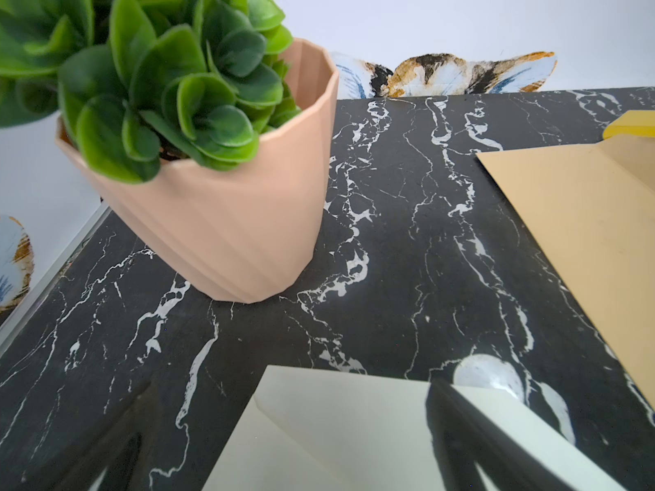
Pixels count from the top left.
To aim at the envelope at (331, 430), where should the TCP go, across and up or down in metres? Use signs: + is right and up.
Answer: +0.019, -0.058
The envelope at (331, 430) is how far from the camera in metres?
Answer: 0.141
